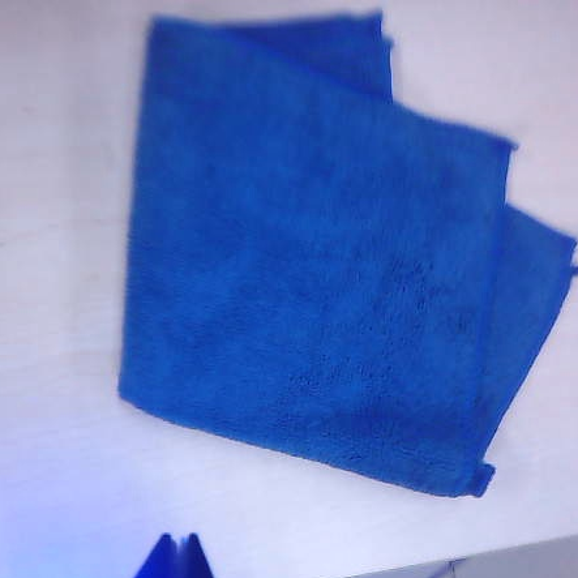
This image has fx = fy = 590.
[request] What is the distance that the fingertips are from the rag? A rough figure will do.
[reply] 18 cm
